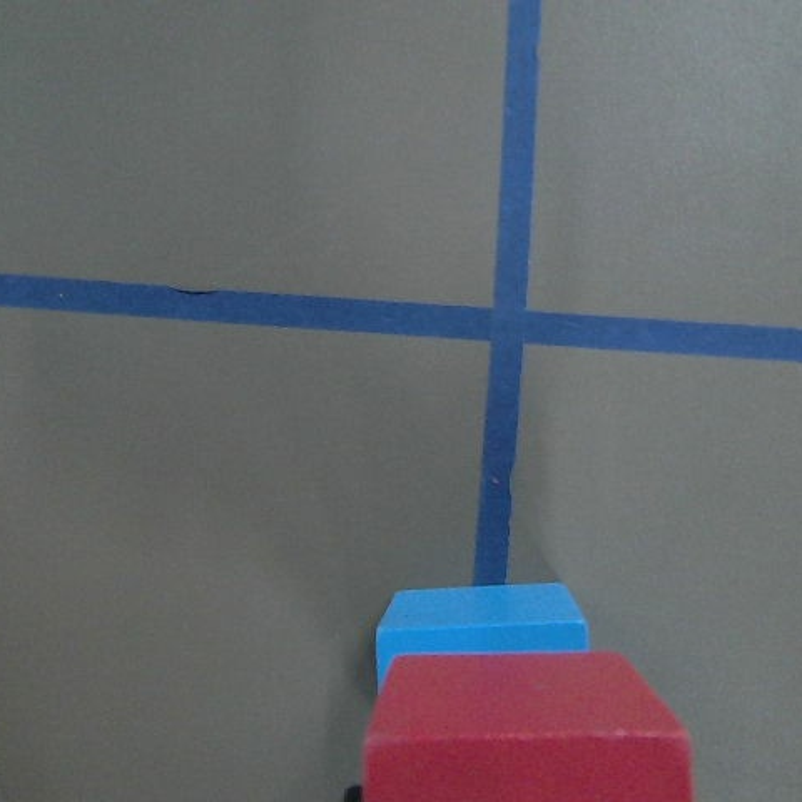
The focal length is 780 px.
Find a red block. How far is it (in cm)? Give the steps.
Pixel: (470, 727)
Opposite edges: (370, 726), (682, 726)
Span in the image = 682 − 370 = 312 px
Physical span ≈ 5.0 cm
Depth = focal length × physical span ÷ span in the image = 780 × 5.0 ÷ 312 = 12.5 cm
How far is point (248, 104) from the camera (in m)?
0.236
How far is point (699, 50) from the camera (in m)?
0.233
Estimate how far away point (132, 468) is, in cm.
23.5
